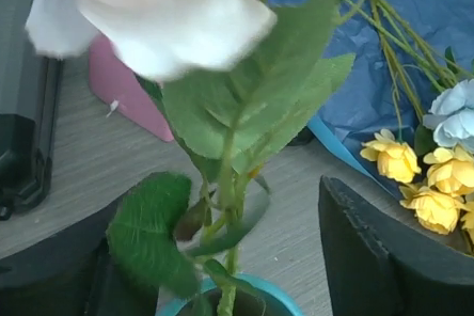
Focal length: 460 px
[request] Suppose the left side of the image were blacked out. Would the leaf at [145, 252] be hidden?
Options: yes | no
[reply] yes
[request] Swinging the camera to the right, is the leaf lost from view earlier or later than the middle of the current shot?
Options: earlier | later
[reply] earlier
